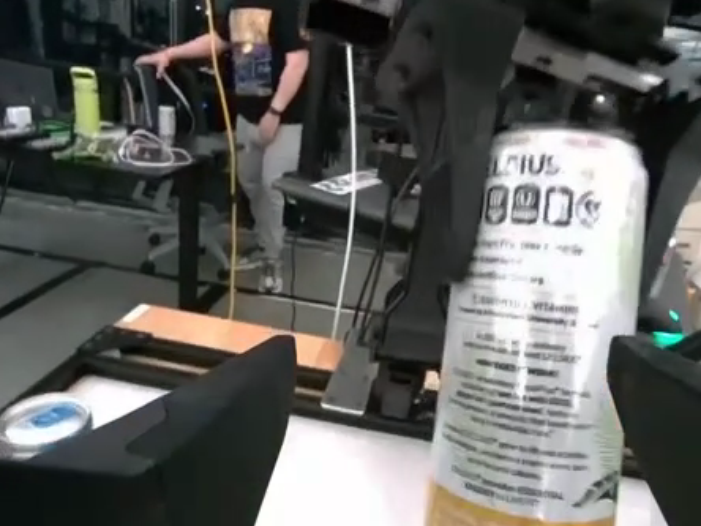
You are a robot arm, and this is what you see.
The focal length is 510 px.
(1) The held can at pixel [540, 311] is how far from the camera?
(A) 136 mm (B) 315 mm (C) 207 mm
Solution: A
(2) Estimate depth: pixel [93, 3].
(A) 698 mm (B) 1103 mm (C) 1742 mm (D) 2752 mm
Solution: D
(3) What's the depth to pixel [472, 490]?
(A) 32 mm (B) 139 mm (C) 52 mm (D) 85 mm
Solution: B
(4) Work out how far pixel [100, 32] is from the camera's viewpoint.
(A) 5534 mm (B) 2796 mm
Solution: B
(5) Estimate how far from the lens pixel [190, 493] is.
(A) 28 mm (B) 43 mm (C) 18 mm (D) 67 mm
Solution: D
